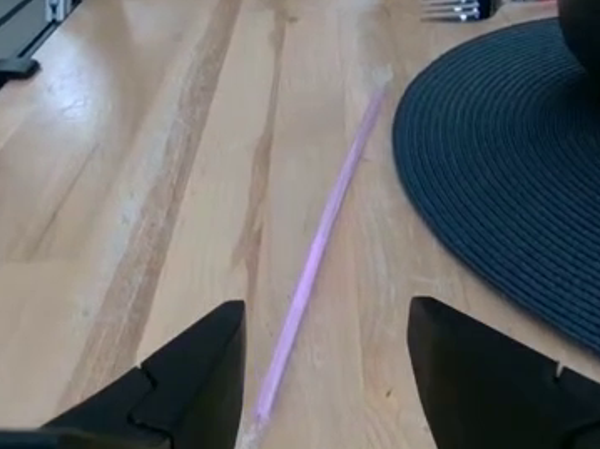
### how far from the thin pink straw are the gripper tips right now
(in inches) Just the number.
4

